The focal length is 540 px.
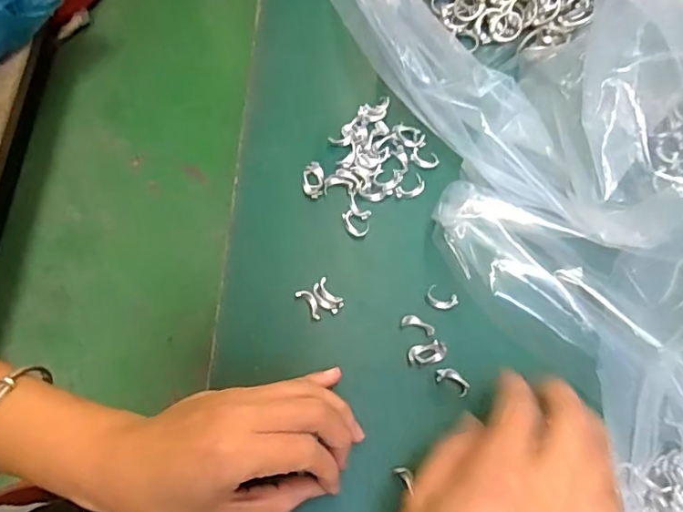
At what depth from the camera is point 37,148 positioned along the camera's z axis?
1.173 m

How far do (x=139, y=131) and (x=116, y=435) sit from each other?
0.998m

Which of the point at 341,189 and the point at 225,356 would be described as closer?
the point at 225,356

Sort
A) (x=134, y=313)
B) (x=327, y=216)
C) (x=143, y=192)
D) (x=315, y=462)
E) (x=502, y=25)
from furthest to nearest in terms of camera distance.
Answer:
1. (x=143, y=192)
2. (x=134, y=313)
3. (x=502, y=25)
4. (x=327, y=216)
5. (x=315, y=462)

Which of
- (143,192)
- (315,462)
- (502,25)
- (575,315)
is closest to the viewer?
(315,462)

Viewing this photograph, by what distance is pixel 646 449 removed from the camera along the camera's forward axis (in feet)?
0.965

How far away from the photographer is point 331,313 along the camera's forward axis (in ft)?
1.055

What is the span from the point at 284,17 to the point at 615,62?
22.3 cm

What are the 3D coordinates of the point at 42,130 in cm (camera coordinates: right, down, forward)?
(-67.4, -28.2, 118.1)

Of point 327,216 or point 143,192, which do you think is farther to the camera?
point 143,192

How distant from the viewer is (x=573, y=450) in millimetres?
232

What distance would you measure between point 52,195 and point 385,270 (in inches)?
40.77

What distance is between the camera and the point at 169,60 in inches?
46.60

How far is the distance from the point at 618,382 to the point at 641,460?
0.043m

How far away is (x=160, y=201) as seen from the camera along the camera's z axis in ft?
3.492

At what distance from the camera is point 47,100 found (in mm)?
1193

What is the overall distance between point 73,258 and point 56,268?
39 mm

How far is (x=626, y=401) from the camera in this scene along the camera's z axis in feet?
0.966

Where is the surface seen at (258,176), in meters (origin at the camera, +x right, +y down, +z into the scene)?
(-0.054, -0.051, 0.346)

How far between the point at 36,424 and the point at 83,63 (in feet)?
3.752

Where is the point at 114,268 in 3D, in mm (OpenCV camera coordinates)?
(-434, 24, 1008)

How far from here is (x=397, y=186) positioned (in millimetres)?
344

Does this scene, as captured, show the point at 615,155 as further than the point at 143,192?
No
